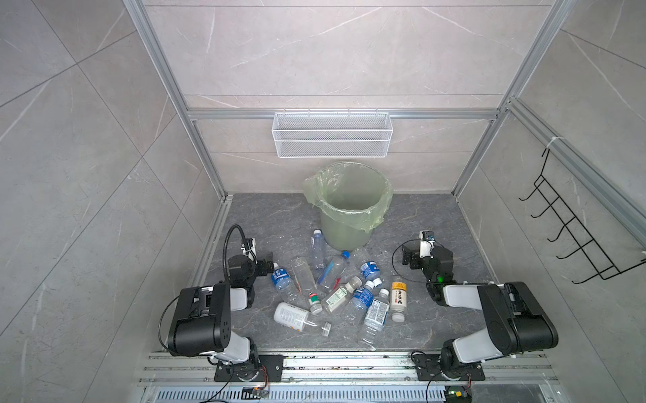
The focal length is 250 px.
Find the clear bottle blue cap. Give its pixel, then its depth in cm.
(334, 267), 95.7 cm
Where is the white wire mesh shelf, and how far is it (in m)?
(330, 138), 0.953 m
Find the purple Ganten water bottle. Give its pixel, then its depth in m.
(318, 244), 1.028 m
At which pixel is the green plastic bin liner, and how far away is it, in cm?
(356, 193), 104.5 cm
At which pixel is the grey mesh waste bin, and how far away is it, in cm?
(342, 235), 87.2 cm
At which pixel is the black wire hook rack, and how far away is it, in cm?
(552, 200), 73.9 cm
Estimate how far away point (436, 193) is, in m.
1.235
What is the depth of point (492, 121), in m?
0.954
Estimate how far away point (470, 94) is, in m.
0.899
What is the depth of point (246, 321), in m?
0.845
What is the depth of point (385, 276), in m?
0.951
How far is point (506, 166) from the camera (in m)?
0.946
